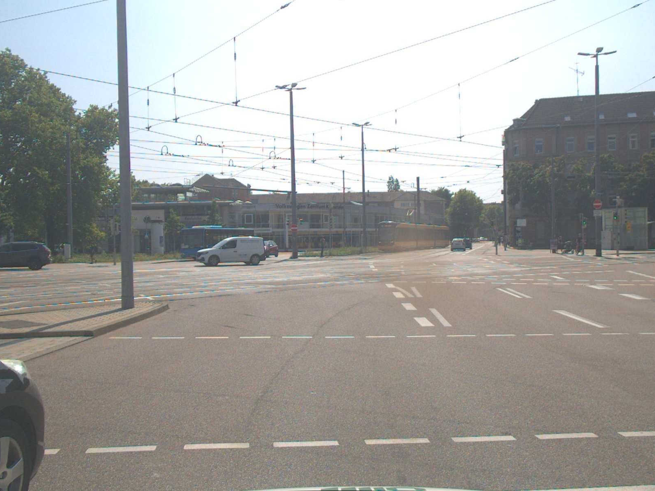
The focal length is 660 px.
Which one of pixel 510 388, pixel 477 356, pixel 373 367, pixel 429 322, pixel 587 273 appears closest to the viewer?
pixel 510 388

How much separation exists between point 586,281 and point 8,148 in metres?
62.2

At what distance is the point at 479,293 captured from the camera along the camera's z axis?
62.7 ft

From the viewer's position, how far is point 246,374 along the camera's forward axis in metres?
7.68

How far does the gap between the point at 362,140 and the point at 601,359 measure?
69184 millimetres

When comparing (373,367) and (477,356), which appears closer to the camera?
(373,367)

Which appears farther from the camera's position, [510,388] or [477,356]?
[477,356]

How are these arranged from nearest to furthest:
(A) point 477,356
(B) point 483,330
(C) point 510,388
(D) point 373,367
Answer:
(C) point 510,388 → (D) point 373,367 → (A) point 477,356 → (B) point 483,330

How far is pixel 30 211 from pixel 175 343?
60588 mm

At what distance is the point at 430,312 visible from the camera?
48.6 ft

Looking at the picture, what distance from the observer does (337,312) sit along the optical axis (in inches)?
577

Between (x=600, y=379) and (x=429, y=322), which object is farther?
(x=429, y=322)

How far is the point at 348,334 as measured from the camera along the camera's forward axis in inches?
446

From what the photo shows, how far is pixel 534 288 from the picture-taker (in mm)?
20800

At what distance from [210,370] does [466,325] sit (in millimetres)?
6115

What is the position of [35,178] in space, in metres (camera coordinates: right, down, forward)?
(-27.24, -6.00, 62.03)

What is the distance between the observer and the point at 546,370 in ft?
26.3

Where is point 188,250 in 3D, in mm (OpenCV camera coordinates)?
(-12773, 446, 61078)

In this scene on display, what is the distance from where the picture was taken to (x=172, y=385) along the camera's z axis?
7212 mm

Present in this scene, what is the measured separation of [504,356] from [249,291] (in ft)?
39.1

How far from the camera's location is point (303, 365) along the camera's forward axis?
8347 millimetres

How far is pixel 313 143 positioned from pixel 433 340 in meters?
25.8

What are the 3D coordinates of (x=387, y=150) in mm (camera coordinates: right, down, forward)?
(2901, -4335, 31645)
